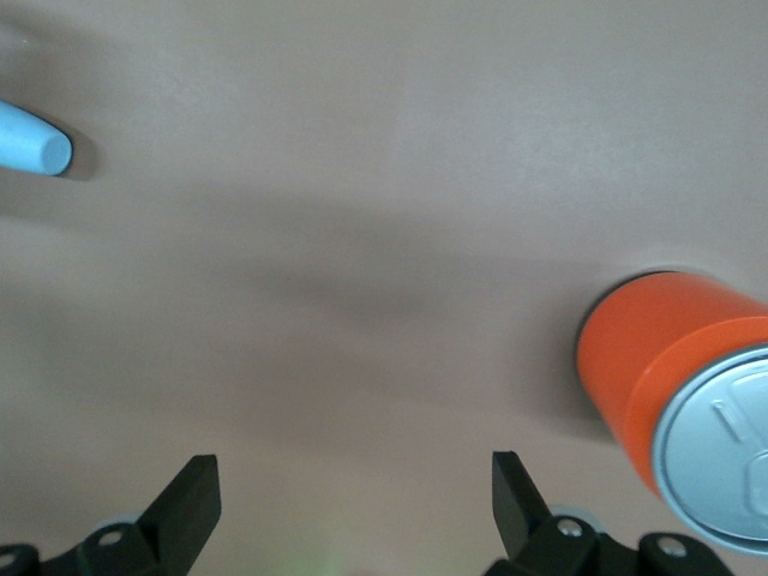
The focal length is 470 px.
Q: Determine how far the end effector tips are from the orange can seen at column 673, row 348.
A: 11.6 inches.
